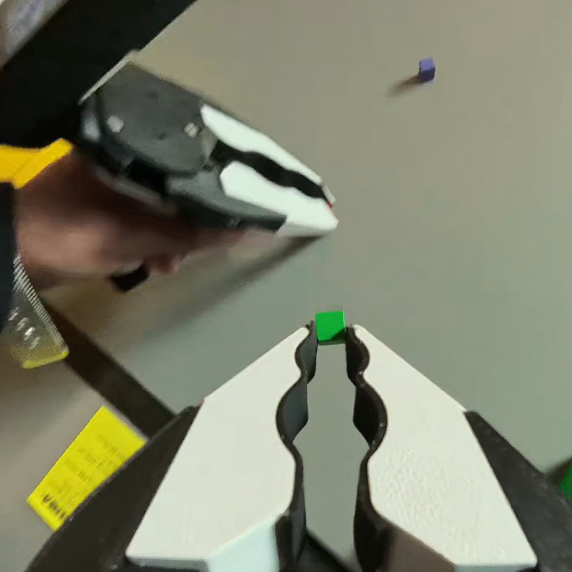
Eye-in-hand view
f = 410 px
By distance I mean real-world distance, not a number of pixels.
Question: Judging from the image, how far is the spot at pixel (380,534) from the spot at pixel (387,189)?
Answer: ~27.6 centimetres

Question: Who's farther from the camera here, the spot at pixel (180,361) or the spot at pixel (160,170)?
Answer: It's the spot at pixel (180,361).

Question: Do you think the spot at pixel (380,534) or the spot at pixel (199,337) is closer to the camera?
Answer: The spot at pixel (380,534) is closer.

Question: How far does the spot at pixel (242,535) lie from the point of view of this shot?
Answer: Roughly 6.1 centimetres.

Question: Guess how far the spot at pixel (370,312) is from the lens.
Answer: 27.3 centimetres.

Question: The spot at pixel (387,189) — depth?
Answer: Roughly 31.0 centimetres.

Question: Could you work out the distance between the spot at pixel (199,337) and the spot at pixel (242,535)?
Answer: roughly 24.2 centimetres

